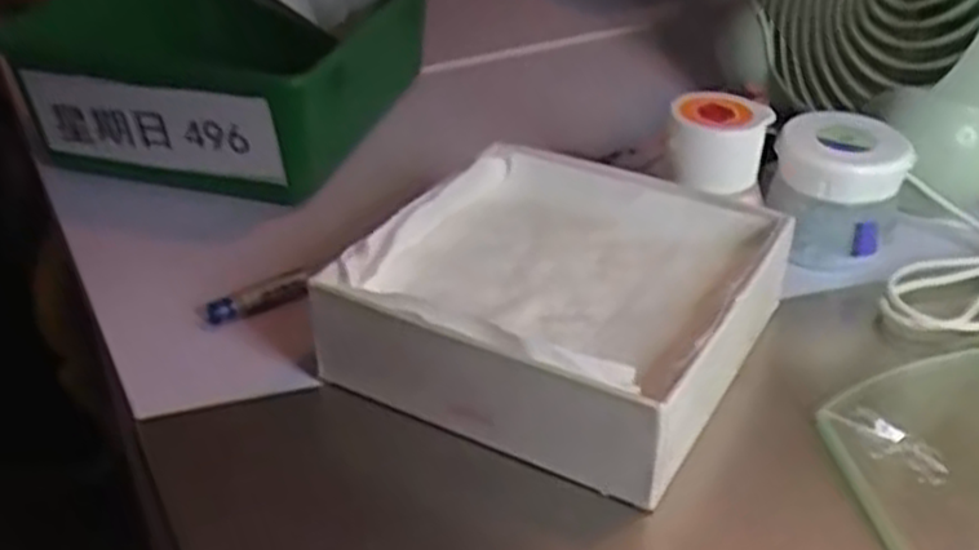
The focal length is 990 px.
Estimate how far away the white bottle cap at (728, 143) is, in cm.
38.3
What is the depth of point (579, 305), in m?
0.326
